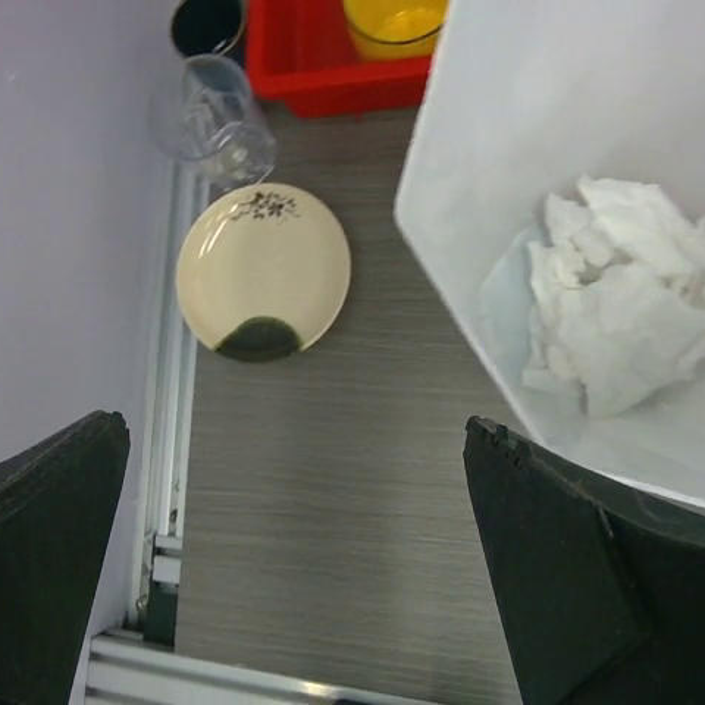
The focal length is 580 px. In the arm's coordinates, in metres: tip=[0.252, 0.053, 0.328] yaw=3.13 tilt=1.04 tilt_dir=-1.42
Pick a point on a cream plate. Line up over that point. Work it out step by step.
Cream plate: at (265, 265)
Where the gripper would land: (408, 435)
Error right in the image ≈ -0.116 m
Error up in the image ≈ 0.143 m
Image right, in the arm's axes = (cos(yaw), sin(yaw)) = (cos(3.13), sin(3.13)) = (-1.000, 0.012)
Image up, in the arm's axes = (-sin(yaw), cos(yaw)) = (-0.012, -1.000)
Move = error right * image right + error up * image up = -0.116 * (-1.000, 0.012) + 0.143 * (-0.012, -1.000) = (0.114, -0.144) m
Goal = tip + move = (0.252, 0.053) + (0.114, -0.144) = (0.366, -0.091) m
Length of the move = sqrt(0.114^2 + (-0.144)^2) = 0.184 m
Lined up before the move (within 0.02 m)? 0.184 >= 0.02, so no
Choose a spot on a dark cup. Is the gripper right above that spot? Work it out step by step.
Dark cup: at (206, 22)
Where the gripper would land: (408, 435)
Error right in the image ≈ -0.143 m
Error up in the image ≈ 0.322 m
Image right, in the arm's axes = (cos(yaw), sin(yaw)) = (cos(3.13), sin(3.13)) = (-1.000, 0.012)
Image up, in the arm's axes = (-sin(yaw), cos(yaw)) = (-0.012, -1.000)
Move = error right * image right + error up * image up = -0.143 * (-1.000, 0.012) + 0.322 * (-0.012, -1.000) = (0.139, -0.324) m
Goal = tip + move = (0.252, 0.053) + (0.139, -0.324) = (0.391, -0.271) m
Length of the move = sqrt(0.139^2 + (-0.324)^2) = 0.353 m
Lined up (within 0.02 m)? 0.353 >= 0.02, so no
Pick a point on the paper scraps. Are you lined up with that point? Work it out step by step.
Paper scraps: at (630, 294)
Where the gripper would land: (408, 435)
Error right in the image ≈ 0.155 m
Error up in the image ≈ 0.093 m
Image right, in the arm's axes = (cos(yaw), sin(yaw)) = (cos(3.13), sin(3.13)) = (-1.000, 0.012)
Image up, in the arm's axes = (-sin(yaw), cos(yaw)) = (-0.012, -1.000)
Move = error right * image right + error up * image up = 0.155 * (-1.000, 0.012) + 0.093 * (-0.012, -1.000) = (-0.156, -0.091) m
Goal = tip + move = (0.252, 0.053) + (-0.156, -0.091) = (0.096, -0.038) m
Length of the move = sqrt((-0.156)^2 + (-0.091)^2) = 0.181 m
Lined up (within 0.02 m)? 0.181 >= 0.02, so no
